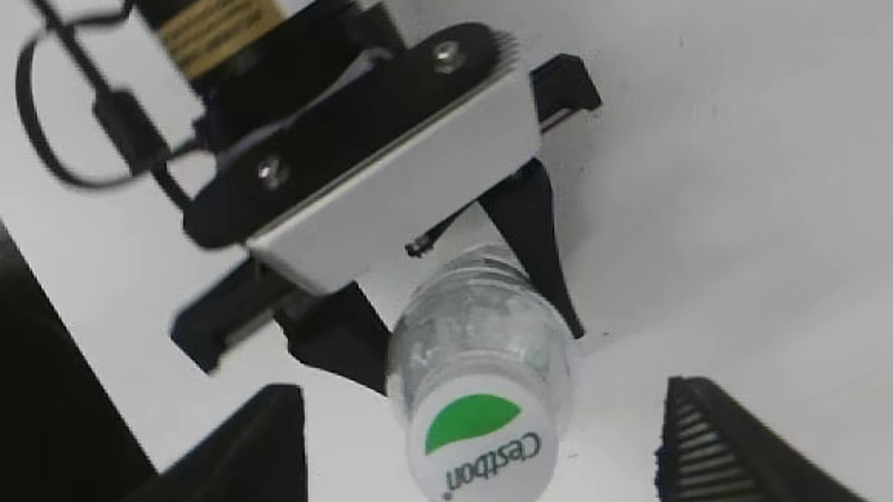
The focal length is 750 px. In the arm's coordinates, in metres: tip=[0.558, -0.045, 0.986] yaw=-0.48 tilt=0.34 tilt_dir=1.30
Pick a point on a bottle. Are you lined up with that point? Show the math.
Bottle: pixel (481, 370)
Where the gripper would land: (496, 396)
Offset right in the image ≈ -0.003 m
Offset up in the image ≈ 0.004 m
Image right, in the arm's axes = (cos(yaw), sin(yaw)) = (cos(-0.48), sin(-0.48)) = (0.887, -0.462)
Image up, in the arm's axes = (-sin(yaw), cos(yaw)) = (0.462, 0.887)
Move = offset right × image right + offset up × image up = -0.003 × (0.887, -0.462) + 0.004 × (0.462, 0.887) = (-0.001, 0.005) m
Goal = tip + move = (0.558, -0.045) + (-0.001, 0.005) = (0.557, -0.040) m
Length of the move = √((-0.001)² + 0.005²) = 0.005 m
Lined up (within 0.02 m)? 0.005 < 0.02, so yes
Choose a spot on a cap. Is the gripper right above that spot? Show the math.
Cap: pixel (484, 435)
Where the gripper would land: (496, 396)
Offset right in the image ≈ -0.003 m
Offset up in the image ≈ -0.007 m
Image right, in the arm's axes = (cos(yaw), sin(yaw)) = (cos(-0.48), sin(-0.48)) = (0.887, -0.462)
Image up, in the arm's axes = (-sin(yaw), cos(yaw)) = (0.462, 0.887)
Move = offset right × image right + offset up × image up = -0.003 × (0.887, -0.462) + (-0.007) × (0.462, 0.887) = (-0.006, -0.005) m
Goal = tip + move = (0.558, -0.045) + (-0.006, -0.005) = (0.552, -0.050) m
Length of the move = √((-0.006)² + (-0.005)²) = 0.008 m
Lined up (within 0.02 m)? 0.008 < 0.02, so yes
